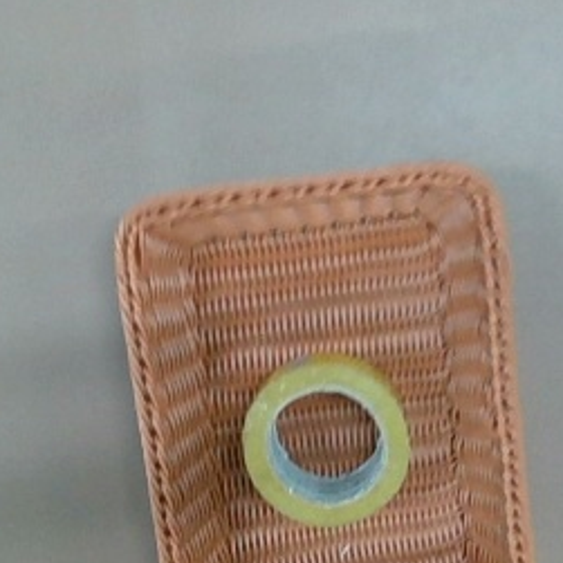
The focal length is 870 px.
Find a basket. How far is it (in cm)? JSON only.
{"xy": [382, 265], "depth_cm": 59.8}
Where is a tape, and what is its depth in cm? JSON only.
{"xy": [308, 496], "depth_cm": 58.0}
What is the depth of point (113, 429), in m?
0.608
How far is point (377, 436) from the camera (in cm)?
60.9
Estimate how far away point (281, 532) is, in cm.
62.4
